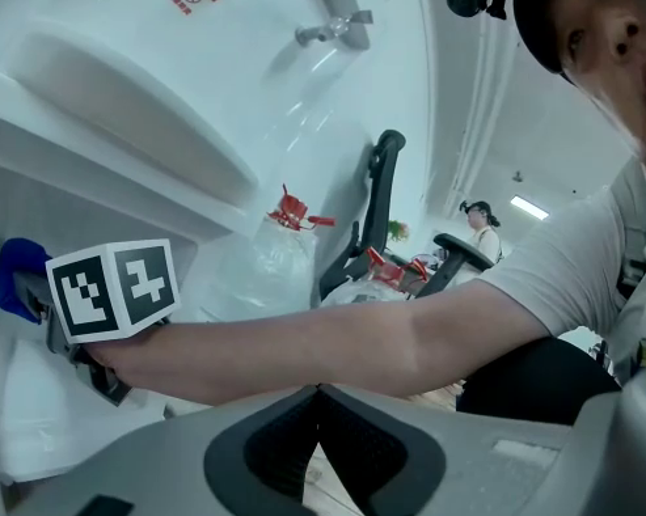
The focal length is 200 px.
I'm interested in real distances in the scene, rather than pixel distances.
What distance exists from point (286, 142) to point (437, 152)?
10.019 ft

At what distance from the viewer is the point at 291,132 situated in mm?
222

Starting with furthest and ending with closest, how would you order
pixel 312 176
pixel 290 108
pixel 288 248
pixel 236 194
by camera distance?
pixel 312 176 → pixel 288 248 → pixel 290 108 → pixel 236 194

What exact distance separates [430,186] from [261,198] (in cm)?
378.0

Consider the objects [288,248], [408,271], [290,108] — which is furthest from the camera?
[408,271]

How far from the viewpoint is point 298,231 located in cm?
40.4

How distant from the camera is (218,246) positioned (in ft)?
0.75

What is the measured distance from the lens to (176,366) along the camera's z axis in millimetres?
116

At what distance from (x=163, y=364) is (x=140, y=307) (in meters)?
0.05

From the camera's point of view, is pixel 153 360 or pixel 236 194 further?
pixel 236 194

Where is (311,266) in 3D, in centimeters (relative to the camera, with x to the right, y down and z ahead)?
(-2.4, 1.7, 39.3)

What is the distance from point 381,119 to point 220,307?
3.872ft

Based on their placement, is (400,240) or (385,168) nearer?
(385,168)

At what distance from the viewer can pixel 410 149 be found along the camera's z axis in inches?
61.13

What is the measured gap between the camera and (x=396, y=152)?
0.73 metres

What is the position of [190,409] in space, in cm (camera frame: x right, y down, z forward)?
(-25.7, 28.6, 26.9)

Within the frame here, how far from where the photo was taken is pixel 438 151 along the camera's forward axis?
2.41 meters

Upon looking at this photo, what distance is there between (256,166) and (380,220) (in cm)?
58.5

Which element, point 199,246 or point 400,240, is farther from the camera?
point 400,240

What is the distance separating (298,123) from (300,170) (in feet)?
1.49

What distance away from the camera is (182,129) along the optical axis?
0.10 metres

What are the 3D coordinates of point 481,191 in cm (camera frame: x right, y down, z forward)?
(259.3, -115.2, 273.1)

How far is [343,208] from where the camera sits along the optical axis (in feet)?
3.28
